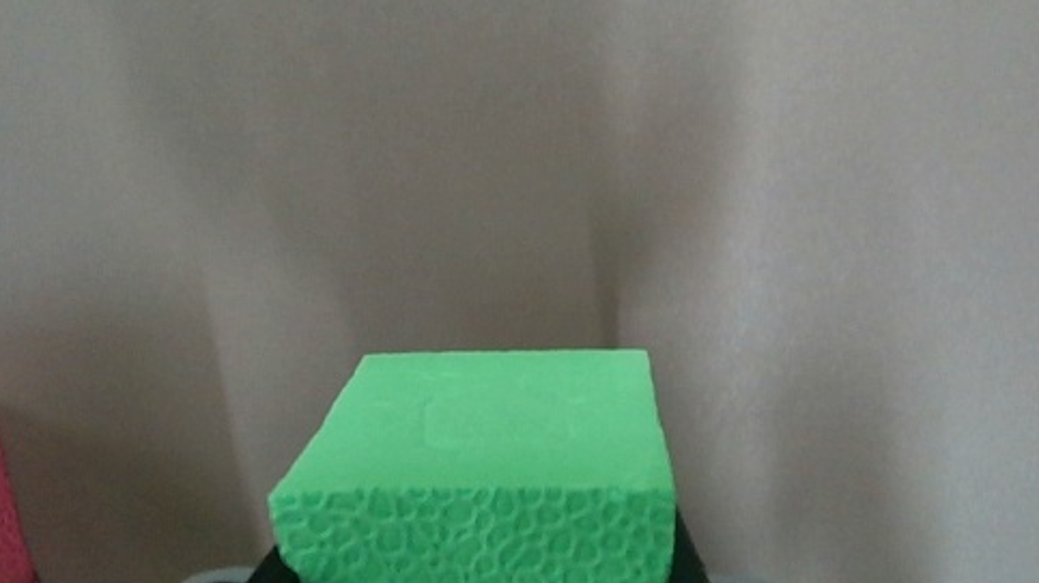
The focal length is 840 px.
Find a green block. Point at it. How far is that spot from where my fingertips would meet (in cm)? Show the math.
Where the fingertips would meet: at (494, 559), depth: about 16.4 cm
Green block: at (476, 513), depth: about 11.7 cm
Ahead = object depth - fingertip depth = 11.7 - 16.4 = -4.7 cm
Right of the fingertips: about 0.0 cm
Down from the fingertips: about -2.4 cm
Total distance = sqrt(ahead^2 + right^2 + down^2) = sqrt((-4.7)^2 + 0.0^2 + (-2.4)^2) = 5.3 cm
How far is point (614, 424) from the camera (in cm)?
13.7
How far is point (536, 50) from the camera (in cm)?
19.5
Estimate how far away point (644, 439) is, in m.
0.131
